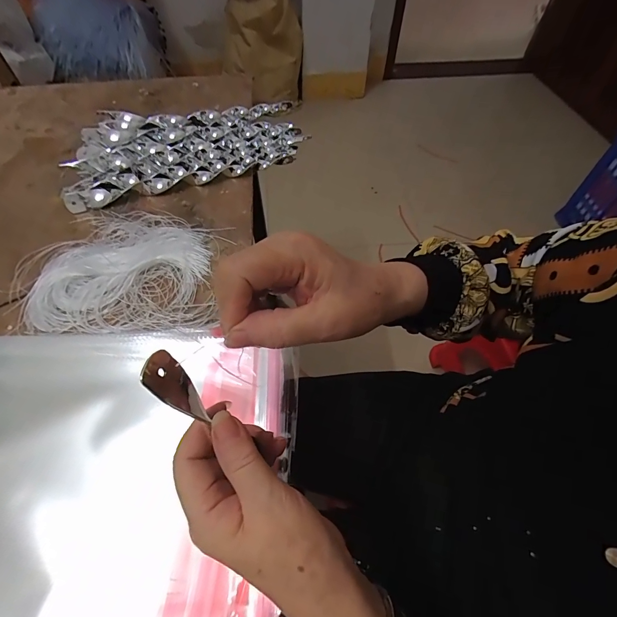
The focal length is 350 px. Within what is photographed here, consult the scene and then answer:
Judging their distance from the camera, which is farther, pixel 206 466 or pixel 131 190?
pixel 131 190

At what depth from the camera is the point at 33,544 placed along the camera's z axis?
25.4 centimetres

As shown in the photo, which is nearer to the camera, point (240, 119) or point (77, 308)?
point (77, 308)

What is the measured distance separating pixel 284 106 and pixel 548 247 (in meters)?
0.41

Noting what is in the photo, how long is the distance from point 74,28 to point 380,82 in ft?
5.33

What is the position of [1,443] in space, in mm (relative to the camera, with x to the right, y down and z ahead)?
(-251, 110, 285)

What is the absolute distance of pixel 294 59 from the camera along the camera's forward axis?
1.70m

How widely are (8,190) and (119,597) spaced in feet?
1.68

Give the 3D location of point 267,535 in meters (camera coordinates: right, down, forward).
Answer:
(-0.021, 0.117, 0.180)

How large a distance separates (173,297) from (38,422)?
0.16m

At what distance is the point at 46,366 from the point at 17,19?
5.063 feet

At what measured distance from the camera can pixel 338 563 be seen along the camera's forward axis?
0.608ft

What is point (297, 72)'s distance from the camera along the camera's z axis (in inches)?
69.31

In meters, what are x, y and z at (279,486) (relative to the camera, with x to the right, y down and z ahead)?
(-0.016, 0.100, 0.194)

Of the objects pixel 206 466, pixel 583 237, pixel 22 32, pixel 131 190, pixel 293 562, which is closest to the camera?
pixel 293 562

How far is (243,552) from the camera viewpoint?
0.589 ft

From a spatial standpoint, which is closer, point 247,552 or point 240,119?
point 247,552

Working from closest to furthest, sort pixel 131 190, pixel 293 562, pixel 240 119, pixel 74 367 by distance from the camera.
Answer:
pixel 293 562, pixel 74 367, pixel 131 190, pixel 240 119

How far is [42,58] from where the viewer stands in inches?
51.12

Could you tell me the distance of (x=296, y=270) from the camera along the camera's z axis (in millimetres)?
190

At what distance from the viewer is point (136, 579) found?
24.9 centimetres

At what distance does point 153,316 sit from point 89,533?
7.44 inches

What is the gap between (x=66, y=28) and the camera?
1264 mm
